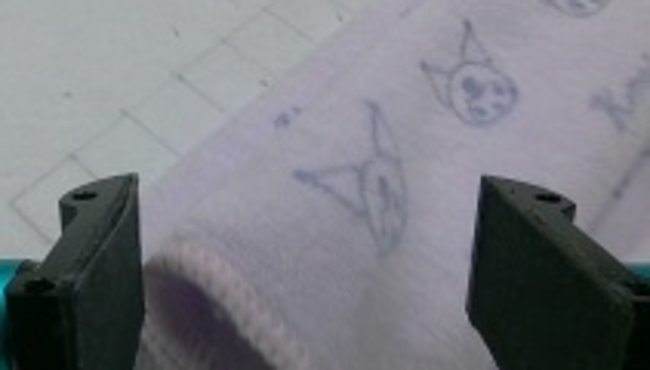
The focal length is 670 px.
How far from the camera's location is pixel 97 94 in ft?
0.583

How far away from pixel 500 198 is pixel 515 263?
1.0cm

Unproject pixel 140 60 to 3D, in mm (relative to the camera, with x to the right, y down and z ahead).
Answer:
(-53, -36, 188)

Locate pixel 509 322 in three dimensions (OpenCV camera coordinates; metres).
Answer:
(0.025, 0.019, 0.096)

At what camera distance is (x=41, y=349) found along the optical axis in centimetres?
6.7

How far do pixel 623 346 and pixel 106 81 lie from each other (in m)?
0.149

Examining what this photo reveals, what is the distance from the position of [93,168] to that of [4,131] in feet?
0.086

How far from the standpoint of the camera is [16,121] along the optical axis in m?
0.168

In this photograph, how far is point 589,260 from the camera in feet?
0.267

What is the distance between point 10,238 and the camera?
0.149 meters

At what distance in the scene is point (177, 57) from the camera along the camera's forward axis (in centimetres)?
19.1

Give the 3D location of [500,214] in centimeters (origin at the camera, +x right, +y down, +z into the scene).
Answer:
(2.5, 0.4, 10.0)

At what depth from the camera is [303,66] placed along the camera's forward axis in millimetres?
196

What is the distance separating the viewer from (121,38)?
7.50 inches

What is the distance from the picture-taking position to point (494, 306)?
0.100 meters
